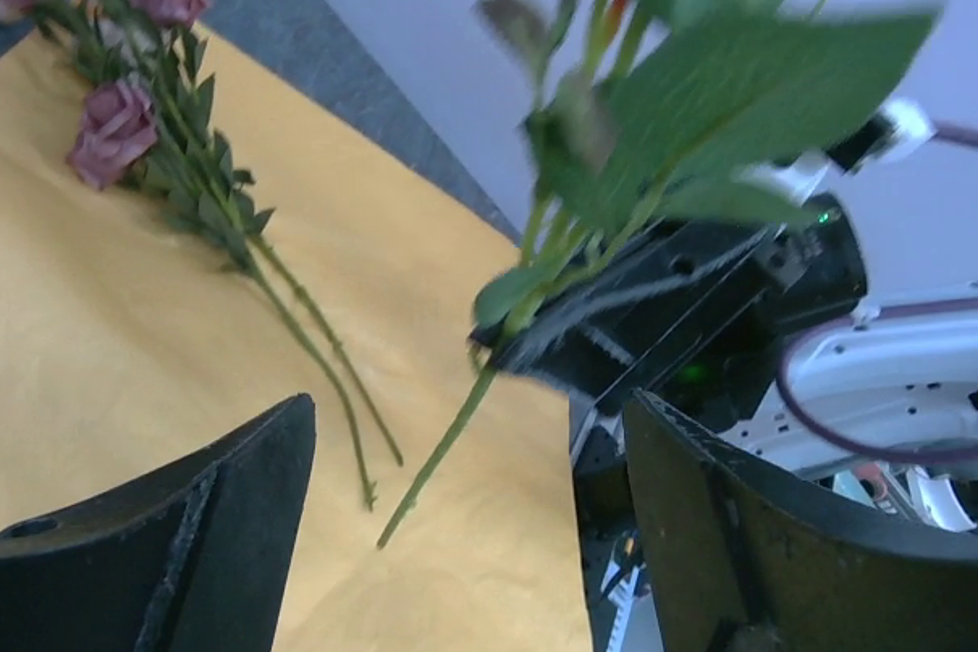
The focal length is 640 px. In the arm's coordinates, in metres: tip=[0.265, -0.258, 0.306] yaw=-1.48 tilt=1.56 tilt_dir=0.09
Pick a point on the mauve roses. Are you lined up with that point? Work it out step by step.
Mauve roses: at (117, 128)
Spot straight below the gripper: (127, 636)
Offset right in the picture ≈ -0.115 m
Offset up in the picture ≈ 0.275 m
Picture right, in the arm's axes = (cos(yaw), sin(yaw)) = (cos(-1.48), sin(-1.48)) = (0.091, -0.996)
Picture up, in the arm's axes = (-sin(yaw), cos(yaw)) = (0.996, 0.091)
Move = offset right × picture right + offset up × picture up = -0.115 × (0.091, -0.996) + 0.275 × (0.996, 0.091) = (0.263, 0.140) m
Goal = tip + move = (0.265, -0.258) + (0.263, 0.140) = (0.528, -0.118) m
Distance to move = √(0.263² + 0.140²) = 0.298 m
Lined up (within 0.02 m)? 0.298 ≥ 0.02, so no
